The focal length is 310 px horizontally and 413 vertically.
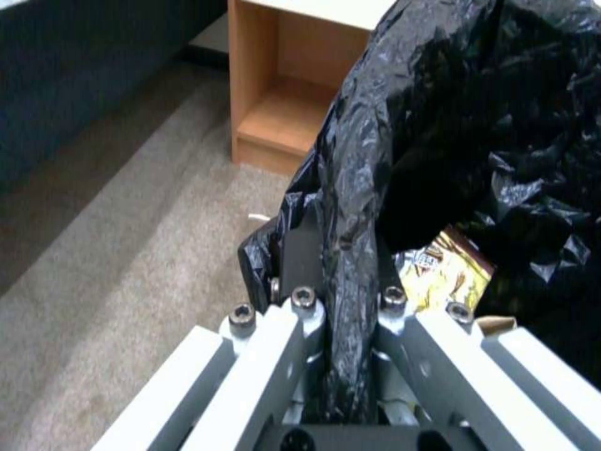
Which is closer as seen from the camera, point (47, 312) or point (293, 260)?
point (293, 260)

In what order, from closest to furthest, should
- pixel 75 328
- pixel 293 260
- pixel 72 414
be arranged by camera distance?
1. pixel 293 260
2. pixel 72 414
3. pixel 75 328

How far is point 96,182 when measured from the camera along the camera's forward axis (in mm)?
641

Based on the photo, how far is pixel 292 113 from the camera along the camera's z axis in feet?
2.530

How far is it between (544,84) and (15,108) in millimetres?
473

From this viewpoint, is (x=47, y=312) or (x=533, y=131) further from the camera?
(x=47, y=312)

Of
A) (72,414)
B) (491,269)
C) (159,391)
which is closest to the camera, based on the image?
(159,391)

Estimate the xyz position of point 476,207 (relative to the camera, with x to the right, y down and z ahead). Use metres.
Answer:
(0.130, -0.009, 0.223)

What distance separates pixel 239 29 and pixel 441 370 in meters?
0.635

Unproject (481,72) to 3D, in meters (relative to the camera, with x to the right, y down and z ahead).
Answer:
(0.094, -0.059, 0.155)

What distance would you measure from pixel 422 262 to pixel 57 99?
442 mm

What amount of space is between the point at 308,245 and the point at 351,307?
0.033 m

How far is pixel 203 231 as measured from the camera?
1.954 feet

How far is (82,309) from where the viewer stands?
0.470 m

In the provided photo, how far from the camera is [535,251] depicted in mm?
217

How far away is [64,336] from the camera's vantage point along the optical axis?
17.39 inches

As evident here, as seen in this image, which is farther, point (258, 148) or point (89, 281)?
point (258, 148)

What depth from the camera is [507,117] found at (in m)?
0.175

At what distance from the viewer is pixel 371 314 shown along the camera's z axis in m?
0.092

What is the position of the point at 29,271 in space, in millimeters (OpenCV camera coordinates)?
(-446, 58, 498)

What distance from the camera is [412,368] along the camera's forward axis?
0.087 m

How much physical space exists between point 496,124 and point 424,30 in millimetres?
86

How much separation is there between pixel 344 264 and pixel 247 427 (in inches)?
1.86
